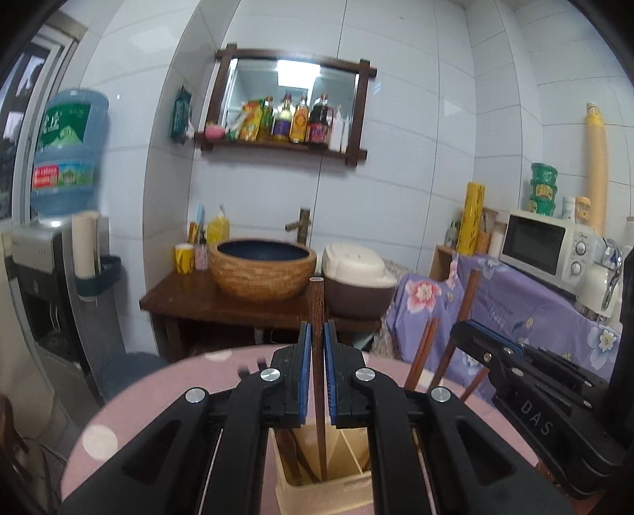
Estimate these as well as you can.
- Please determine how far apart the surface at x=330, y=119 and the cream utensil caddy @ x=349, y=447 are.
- approx 1.07 metres
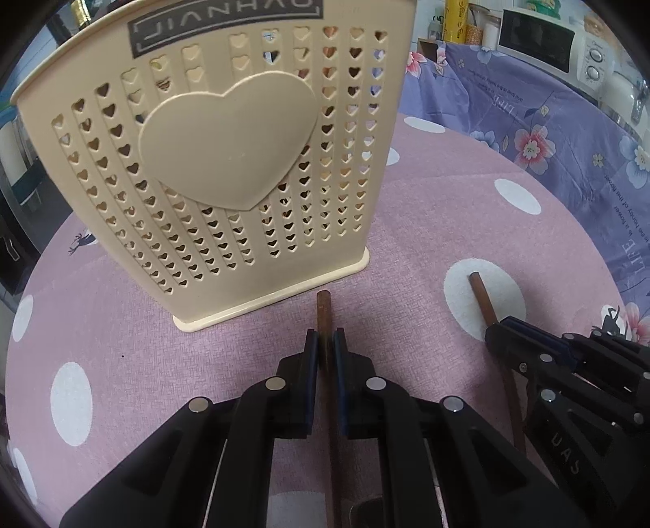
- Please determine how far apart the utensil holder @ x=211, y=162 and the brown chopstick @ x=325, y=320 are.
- approx 0.10 metres
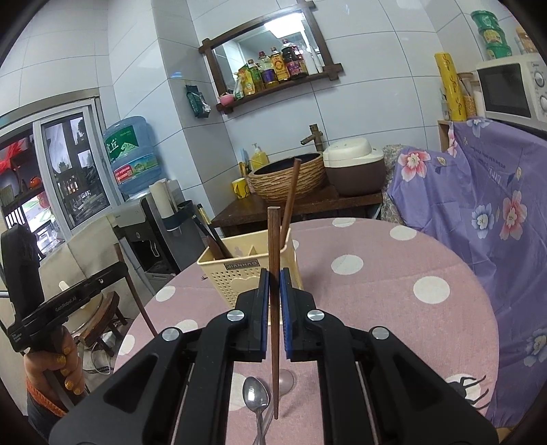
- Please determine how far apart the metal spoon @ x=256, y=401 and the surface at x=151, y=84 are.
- approx 1.31 metres
